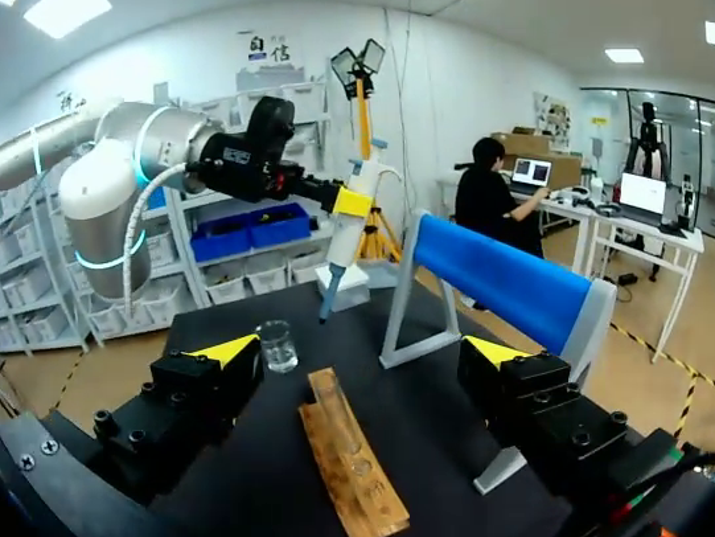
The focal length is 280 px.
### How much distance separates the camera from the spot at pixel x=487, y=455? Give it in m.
Seen from the camera, the spot at pixel x=487, y=455 lies at a depth of 0.28 m.

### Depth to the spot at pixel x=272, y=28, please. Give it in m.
The z-distance from the camera to the spot at pixel x=272, y=28 is 1.66 m.

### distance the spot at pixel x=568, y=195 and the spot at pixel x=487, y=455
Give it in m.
The actual distance between the spot at pixel x=568, y=195 and the spot at pixel x=487, y=455 is close to 1.76 m.

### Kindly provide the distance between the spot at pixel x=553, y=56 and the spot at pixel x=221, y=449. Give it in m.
The vector from the spot at pixel x=553, y=56 to the spot at pixel x=221, y=449 has a length of 5.53 m.

